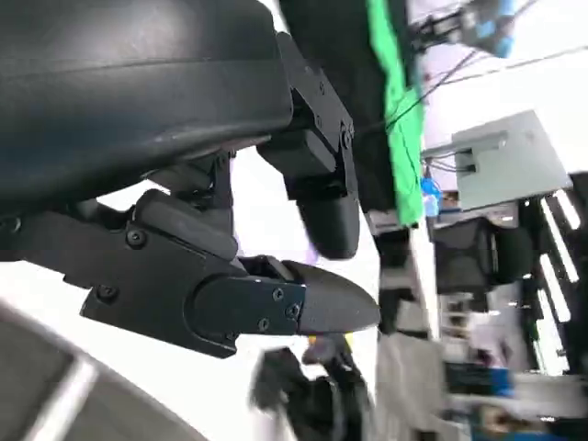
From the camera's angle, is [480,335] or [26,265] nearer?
[26,265]

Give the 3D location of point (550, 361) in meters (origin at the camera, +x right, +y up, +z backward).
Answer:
(3.497, -1.949, -4.961)

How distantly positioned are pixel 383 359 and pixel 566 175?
8.162 ft

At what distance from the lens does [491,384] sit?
17.167ft

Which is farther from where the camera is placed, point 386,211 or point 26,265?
point 386,211

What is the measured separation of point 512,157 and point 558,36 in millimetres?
967

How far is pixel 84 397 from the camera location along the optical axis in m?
0.943

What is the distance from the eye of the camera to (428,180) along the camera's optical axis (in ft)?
5.023

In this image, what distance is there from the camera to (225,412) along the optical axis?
0.301 meters

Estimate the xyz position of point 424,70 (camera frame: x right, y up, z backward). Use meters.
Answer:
(0.661, 0.804, -1.899)

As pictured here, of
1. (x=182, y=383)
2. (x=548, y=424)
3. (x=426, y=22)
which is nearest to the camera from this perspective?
(x=182, y=383)

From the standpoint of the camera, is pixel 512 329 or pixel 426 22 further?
pixel 512 329

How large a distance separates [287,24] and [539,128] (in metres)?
1.221

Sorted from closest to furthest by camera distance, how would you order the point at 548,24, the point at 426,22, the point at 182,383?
the point at 182,383
the point at 426,22
the point at 548,24

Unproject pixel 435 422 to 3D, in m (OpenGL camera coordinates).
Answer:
(1.863, -2.755, -4.902)

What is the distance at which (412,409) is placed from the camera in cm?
393.5

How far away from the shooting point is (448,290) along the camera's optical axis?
220.8 cm

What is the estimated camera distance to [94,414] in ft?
3.135

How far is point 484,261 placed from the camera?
2075 mm

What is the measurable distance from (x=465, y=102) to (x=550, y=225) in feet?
13.703

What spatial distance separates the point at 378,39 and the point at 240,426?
2.601 feet

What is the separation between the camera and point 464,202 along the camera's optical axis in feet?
4.589

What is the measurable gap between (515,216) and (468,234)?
4457mm
